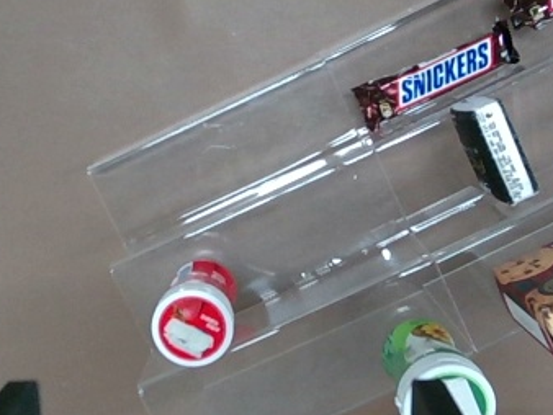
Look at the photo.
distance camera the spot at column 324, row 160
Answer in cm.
Around 56.5 cm.
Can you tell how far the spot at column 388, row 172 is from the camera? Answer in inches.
It's about 22.7 in away.
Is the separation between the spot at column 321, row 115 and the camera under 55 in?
yes
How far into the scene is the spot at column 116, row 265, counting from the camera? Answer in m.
It's about 0.578 m away.
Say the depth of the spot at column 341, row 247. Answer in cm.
57.9 cm, roughly.
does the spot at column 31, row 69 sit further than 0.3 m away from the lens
yes
